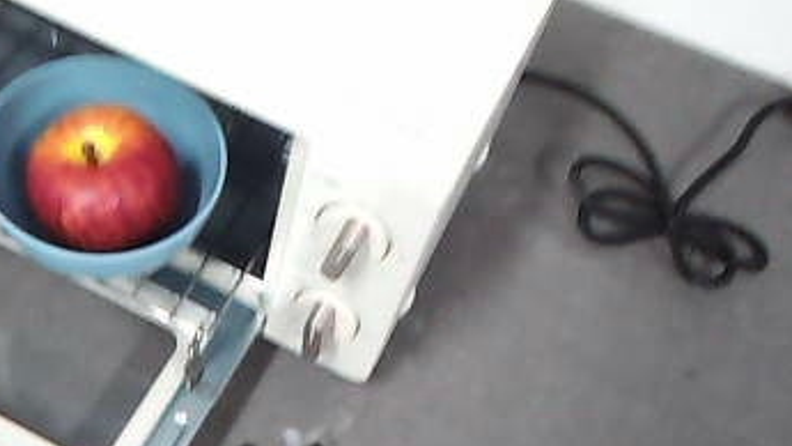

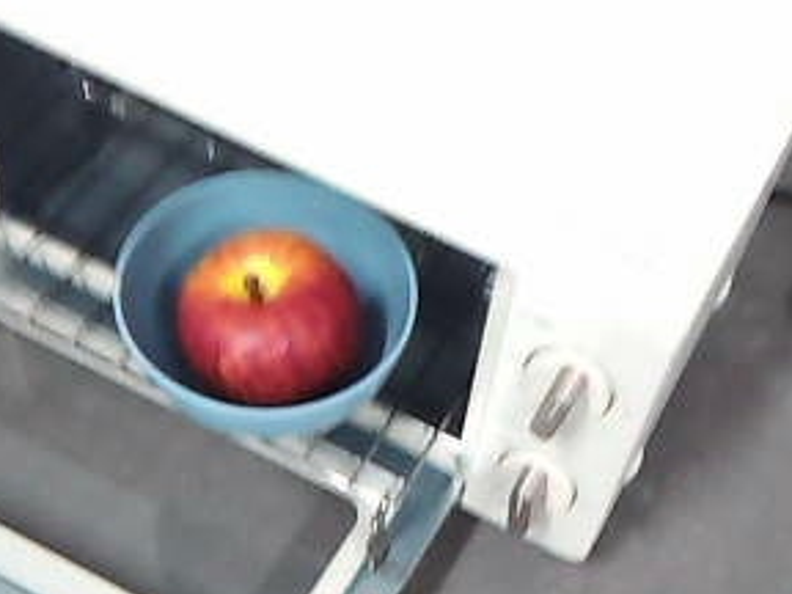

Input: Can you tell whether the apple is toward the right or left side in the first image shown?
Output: Left.
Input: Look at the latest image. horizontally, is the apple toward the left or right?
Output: Left.
